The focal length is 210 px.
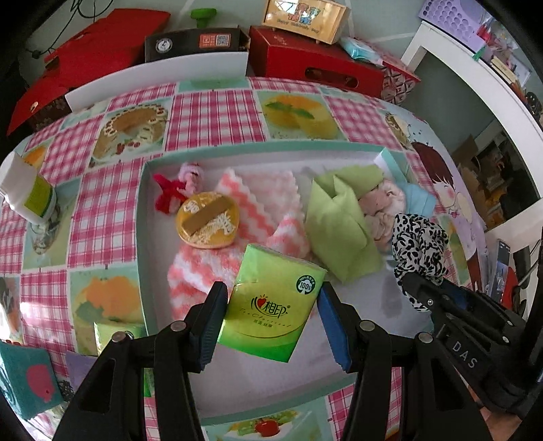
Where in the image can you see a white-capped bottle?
(27, 193)

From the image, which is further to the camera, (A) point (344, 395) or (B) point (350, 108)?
(B) point (350, 108)

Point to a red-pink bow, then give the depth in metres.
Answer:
(170, 193), 0.167 metres

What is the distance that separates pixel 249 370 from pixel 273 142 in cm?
21.2

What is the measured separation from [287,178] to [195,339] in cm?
17.6

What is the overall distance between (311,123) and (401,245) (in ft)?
0.677

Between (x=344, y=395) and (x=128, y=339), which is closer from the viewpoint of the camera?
(x=128, y=339)

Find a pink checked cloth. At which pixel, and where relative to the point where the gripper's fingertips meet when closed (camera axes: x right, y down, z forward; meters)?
[217, 112], offset (-0.071, -0.199, 0.112)

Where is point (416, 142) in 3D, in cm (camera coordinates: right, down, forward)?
(29.4, -18.3, 31.4)

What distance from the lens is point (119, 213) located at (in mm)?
173

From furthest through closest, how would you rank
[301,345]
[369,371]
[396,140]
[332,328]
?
1. [396,140]
2. [301,345]
3. [332,328]
4. [369,371]

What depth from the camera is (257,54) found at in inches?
13.93

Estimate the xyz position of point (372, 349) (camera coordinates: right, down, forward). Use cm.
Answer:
(3.7, 4.2, 6.0)

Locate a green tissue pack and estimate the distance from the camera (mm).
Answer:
(272, 305), 107 mm

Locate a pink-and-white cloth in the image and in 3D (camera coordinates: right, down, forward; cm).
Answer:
(258, 200), at (-1.1, -3.0, 19.1)

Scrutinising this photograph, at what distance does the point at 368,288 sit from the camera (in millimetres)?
187

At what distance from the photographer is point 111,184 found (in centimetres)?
18.4

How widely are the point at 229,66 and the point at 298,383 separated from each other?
48.0cm

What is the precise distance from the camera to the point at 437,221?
24.5 centimetres

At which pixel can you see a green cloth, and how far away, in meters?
(339, 221), 0.165 meters

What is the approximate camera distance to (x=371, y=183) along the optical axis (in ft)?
0.607

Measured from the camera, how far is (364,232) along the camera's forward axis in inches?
6.41

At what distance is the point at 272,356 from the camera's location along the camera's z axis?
108 millimetres
